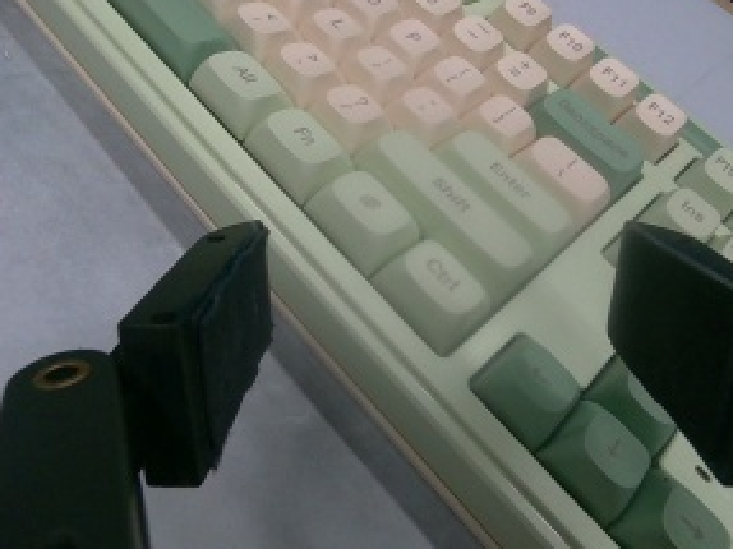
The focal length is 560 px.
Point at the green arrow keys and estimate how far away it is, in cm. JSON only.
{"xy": [586, 435], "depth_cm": 10.8}
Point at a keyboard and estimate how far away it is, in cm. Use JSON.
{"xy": [369, 62], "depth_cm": 15.5}
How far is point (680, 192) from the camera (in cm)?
15.7
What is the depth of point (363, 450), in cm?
12.3
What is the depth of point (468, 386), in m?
0.115
